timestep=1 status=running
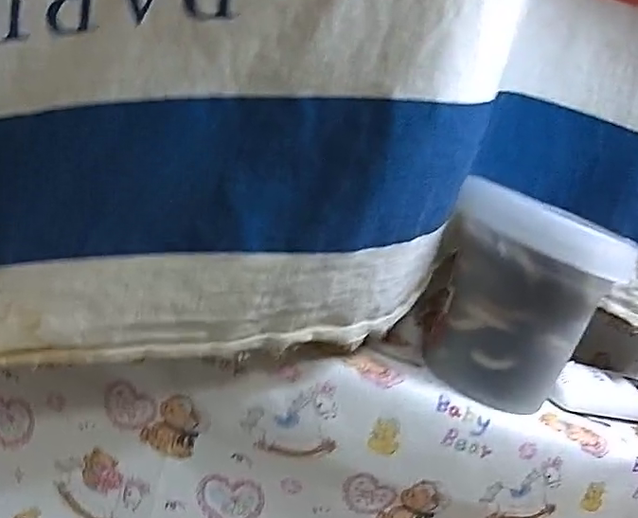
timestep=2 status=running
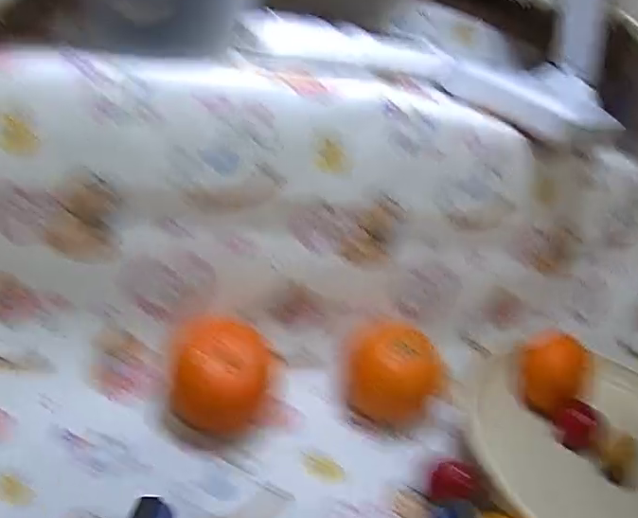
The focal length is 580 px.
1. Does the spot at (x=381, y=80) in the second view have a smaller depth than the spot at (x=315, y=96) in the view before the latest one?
No
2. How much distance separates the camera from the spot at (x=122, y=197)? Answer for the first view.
Approximately 22.3 centimeters
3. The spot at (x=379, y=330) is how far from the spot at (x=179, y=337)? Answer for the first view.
Approximately 9.5 centimeters
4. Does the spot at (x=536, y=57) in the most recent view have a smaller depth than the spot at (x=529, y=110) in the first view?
No
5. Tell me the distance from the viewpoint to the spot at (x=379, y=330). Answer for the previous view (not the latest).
Approximately 27.5 centimeters
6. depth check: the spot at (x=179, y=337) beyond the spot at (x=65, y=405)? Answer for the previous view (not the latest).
No
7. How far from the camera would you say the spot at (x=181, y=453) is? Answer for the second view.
Approximately 22.9 centimeters
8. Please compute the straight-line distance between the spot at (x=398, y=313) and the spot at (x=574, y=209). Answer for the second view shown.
Approximately 12.9 centimeters
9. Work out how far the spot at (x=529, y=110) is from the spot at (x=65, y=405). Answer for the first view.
Approximately 30.9 centimeters
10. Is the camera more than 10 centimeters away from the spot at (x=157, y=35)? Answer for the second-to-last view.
Yes
